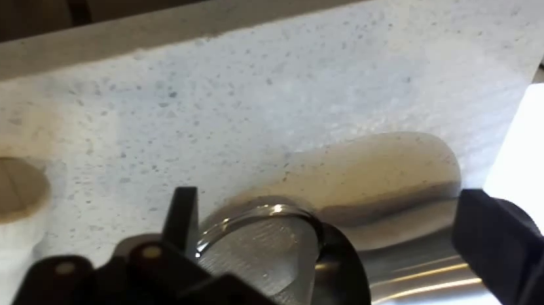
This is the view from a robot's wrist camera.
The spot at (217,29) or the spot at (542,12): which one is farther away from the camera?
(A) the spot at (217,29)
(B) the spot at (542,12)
B

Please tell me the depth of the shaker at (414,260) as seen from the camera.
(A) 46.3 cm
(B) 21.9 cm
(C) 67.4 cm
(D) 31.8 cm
D

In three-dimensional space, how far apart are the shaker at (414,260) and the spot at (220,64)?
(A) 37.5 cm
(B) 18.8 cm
B

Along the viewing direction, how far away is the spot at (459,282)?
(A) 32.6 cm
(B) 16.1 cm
A

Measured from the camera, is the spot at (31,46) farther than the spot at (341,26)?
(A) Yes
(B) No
B

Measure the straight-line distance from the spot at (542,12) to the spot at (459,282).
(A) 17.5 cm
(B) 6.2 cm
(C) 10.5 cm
A

